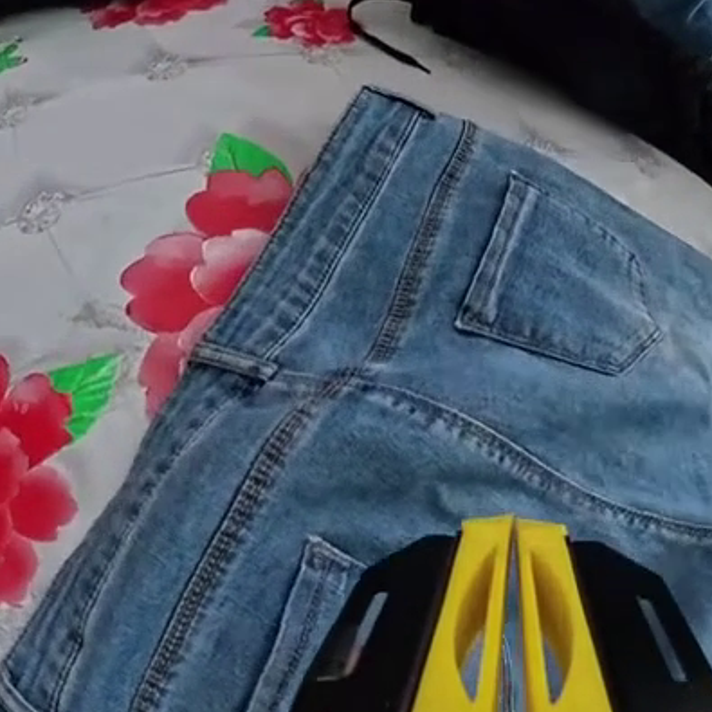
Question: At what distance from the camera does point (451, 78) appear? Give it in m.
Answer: About 0.414 meters

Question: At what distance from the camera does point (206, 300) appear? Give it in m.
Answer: About 0.298 meters

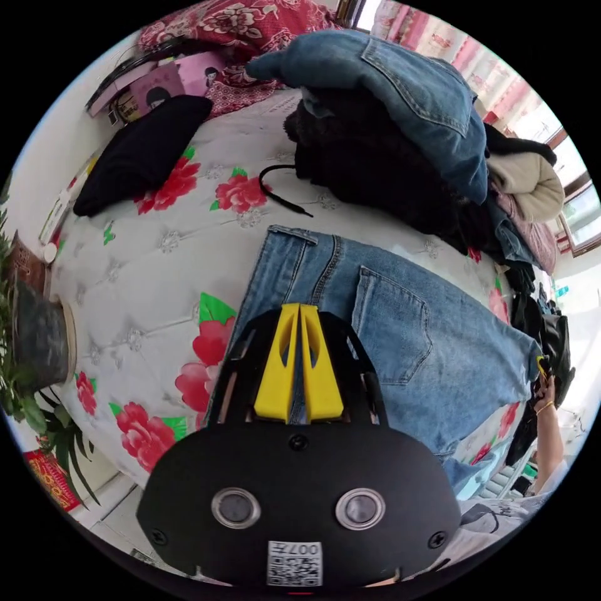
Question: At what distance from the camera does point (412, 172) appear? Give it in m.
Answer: About 0.158 meters

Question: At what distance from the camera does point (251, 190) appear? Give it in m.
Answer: About 0.221 meters

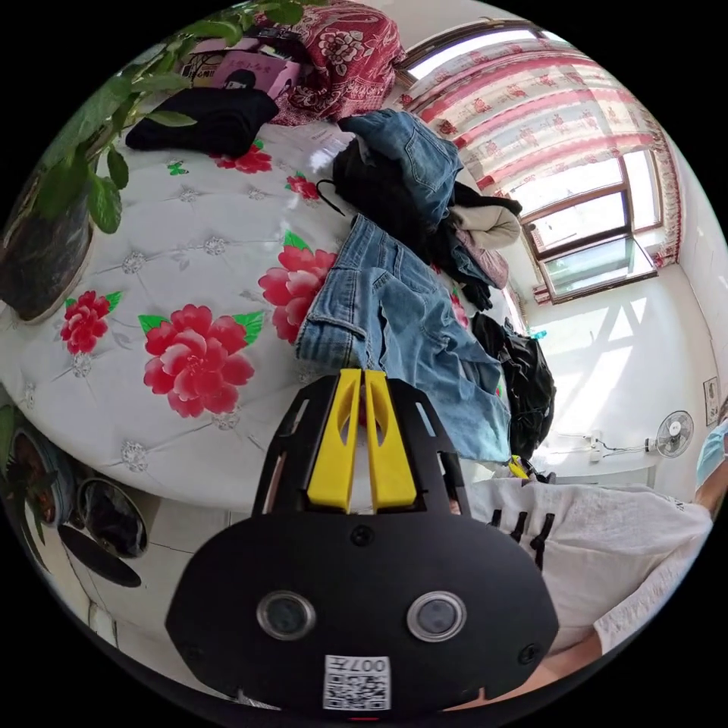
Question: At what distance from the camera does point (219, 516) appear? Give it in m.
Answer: About 0.187 meters

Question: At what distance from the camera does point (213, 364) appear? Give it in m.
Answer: About 0.210 meters

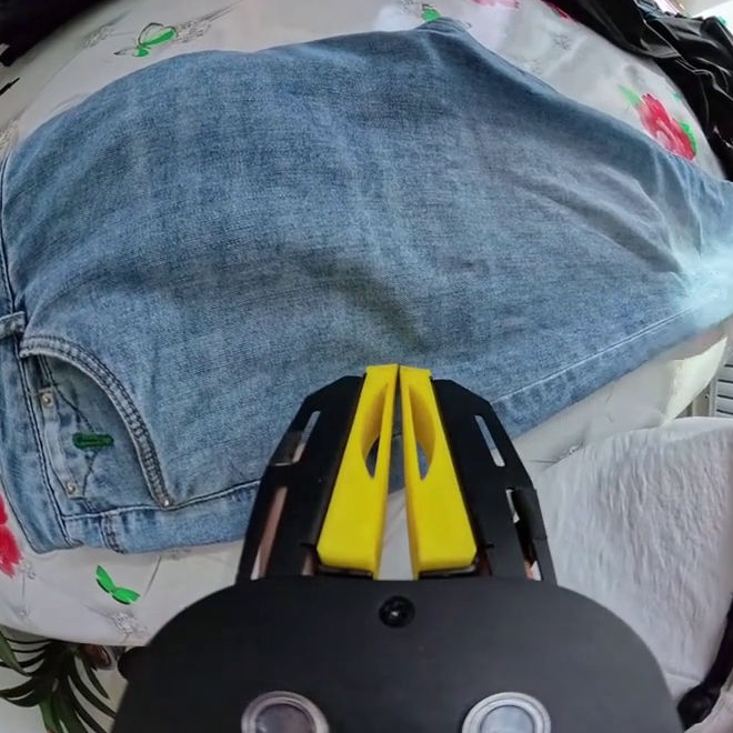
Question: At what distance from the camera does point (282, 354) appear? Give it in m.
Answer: About 0.177 meters

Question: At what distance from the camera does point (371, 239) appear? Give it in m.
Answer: About 0.178 meters

